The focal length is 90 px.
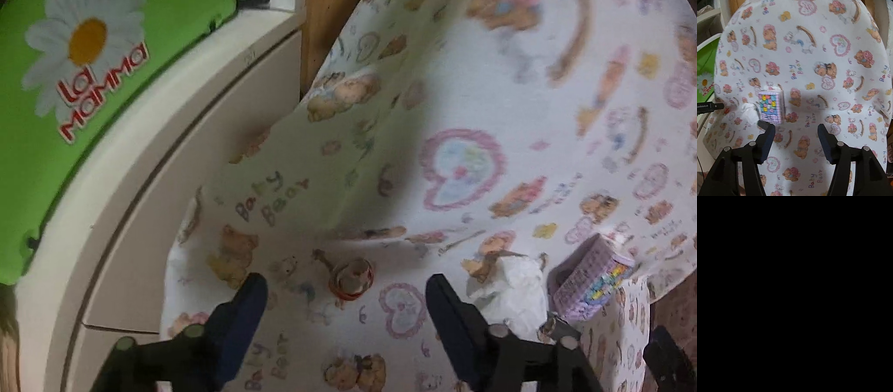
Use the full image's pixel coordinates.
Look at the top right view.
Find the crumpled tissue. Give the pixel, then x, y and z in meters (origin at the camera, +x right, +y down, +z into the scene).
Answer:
(750,107), at (-0.125, 0.027, 0.236)

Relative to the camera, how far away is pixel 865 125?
163 mm

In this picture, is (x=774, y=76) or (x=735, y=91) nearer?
(x=774, y=76)

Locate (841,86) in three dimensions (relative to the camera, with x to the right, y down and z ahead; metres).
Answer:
(0.084, -0.022, 0.155)

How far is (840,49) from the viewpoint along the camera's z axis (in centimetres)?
11.3

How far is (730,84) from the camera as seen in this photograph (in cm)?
21.3

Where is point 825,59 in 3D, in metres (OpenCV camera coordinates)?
(0.047, -0.060, 0.130)

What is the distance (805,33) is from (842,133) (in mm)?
197

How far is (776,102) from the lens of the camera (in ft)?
0.597

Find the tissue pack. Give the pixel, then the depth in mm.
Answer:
(771, 107), 188 mm

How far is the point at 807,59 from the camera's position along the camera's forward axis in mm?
138

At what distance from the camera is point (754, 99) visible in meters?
0.240

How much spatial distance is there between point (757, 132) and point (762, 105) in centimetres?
7.2

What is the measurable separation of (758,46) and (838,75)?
15.0cm

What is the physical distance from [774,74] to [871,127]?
249 millimetres

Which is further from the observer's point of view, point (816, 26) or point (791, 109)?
point (791, 109)

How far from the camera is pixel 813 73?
152 millimetres

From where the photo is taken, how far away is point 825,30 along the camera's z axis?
0.099 metres

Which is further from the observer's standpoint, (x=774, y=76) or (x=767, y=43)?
(x=774, y=76)
